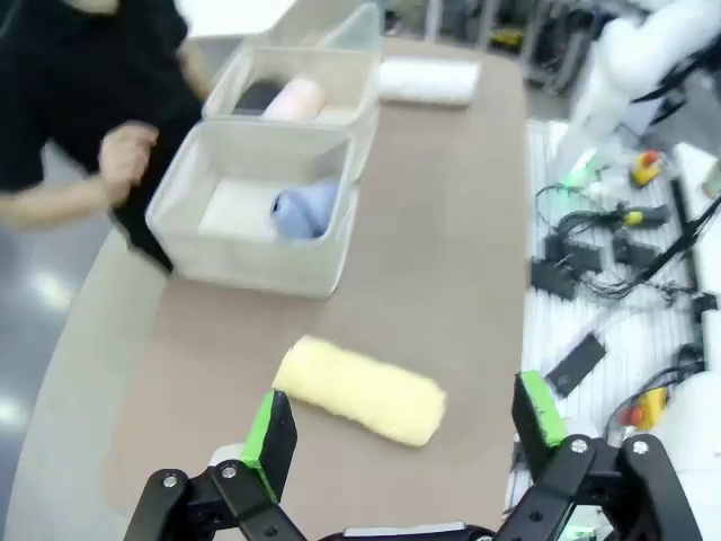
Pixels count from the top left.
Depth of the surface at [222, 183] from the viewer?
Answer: 740 millimeters.
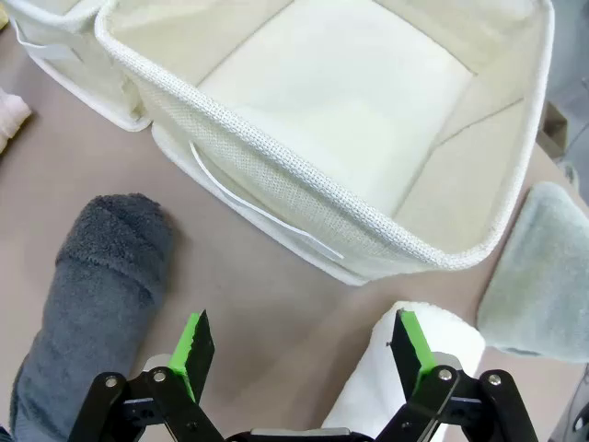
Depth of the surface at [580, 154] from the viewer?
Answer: 1204 millimeters.
